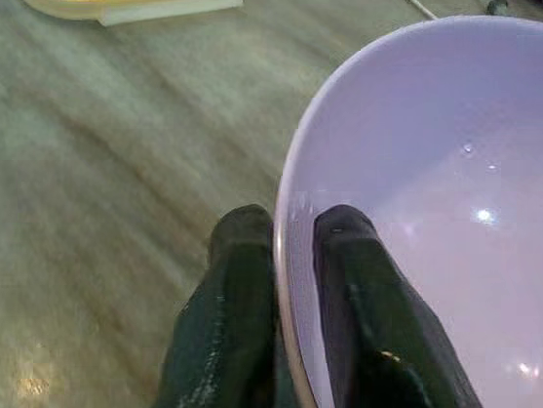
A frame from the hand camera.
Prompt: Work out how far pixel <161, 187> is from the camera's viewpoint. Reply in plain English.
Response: Looks like 145 mm.

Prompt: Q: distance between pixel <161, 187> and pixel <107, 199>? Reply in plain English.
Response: They're about 19 mm apart.

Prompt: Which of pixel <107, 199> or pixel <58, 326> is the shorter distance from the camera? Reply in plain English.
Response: Closer: pixel <58, 326>

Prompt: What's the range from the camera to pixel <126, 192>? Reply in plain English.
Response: About 141 mm.

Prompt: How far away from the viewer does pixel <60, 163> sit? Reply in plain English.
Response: Somewhere near 144 mm.

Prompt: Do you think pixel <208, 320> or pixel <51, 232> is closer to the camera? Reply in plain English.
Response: Pixel <208, 320> is closer to the camera.

